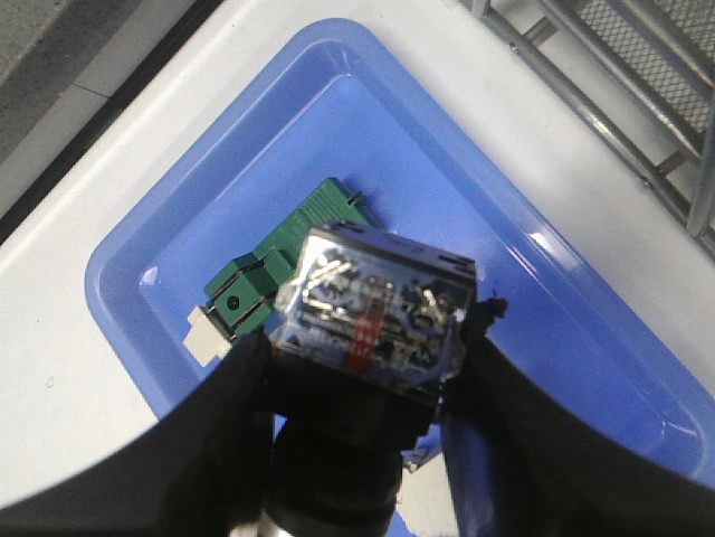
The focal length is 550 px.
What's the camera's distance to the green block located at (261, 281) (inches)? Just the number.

12.5

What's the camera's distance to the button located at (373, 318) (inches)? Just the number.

4.1

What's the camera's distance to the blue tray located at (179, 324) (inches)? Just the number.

14.9

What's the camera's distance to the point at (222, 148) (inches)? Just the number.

13.5

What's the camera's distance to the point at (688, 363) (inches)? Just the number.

11.2

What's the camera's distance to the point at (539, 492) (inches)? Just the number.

2.6

